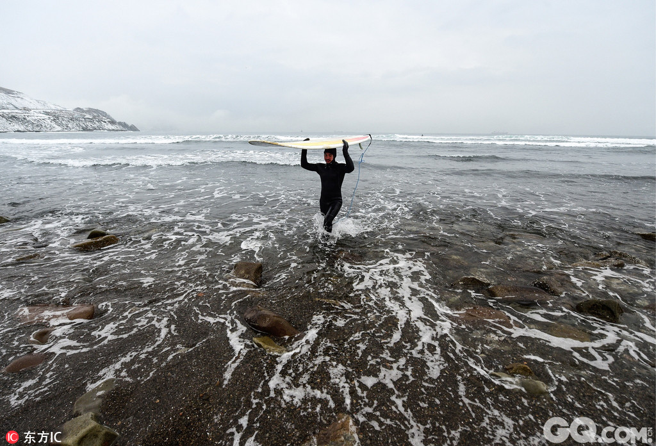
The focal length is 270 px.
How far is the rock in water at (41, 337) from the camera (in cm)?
405.9
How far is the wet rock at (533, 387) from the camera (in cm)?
328.7
